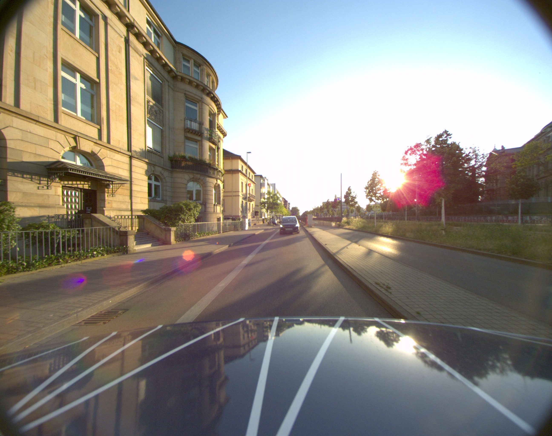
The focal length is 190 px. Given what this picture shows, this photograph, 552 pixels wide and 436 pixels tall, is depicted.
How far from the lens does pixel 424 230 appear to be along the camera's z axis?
46.1 feet

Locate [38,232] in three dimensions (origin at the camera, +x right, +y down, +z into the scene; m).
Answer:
(-7.58, 0.40, 6.15)

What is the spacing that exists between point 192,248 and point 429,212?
6642 centimetres

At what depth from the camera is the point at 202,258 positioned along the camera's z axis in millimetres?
8043

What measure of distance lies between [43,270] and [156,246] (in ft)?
15.6

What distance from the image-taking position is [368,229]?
65.8 feet

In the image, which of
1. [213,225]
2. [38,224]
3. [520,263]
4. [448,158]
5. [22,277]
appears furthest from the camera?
[213,225]

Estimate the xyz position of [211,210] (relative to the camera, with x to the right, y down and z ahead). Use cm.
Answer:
(-620, -95, 1844)

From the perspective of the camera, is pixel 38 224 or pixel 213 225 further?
pixel 213 225

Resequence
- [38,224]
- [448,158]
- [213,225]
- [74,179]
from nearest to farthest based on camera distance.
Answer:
[38,224]
[74,179]
[448,158]
[213,225]

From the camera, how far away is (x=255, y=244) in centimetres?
1233

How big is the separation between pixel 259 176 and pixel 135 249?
48949 millimetres

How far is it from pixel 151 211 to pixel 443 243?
1560 centimetres

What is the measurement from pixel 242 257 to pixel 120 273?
4.20 m

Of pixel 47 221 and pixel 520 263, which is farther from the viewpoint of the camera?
pixel 47 221

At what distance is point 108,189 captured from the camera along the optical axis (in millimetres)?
10713

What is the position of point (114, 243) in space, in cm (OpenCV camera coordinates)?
(-630, 92, 751)

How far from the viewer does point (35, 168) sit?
25.6 ft

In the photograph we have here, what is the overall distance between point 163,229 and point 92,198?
5.77 metres

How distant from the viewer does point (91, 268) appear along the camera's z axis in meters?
6.01

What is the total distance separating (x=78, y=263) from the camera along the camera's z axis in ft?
19.8

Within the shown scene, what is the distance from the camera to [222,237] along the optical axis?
15380mm
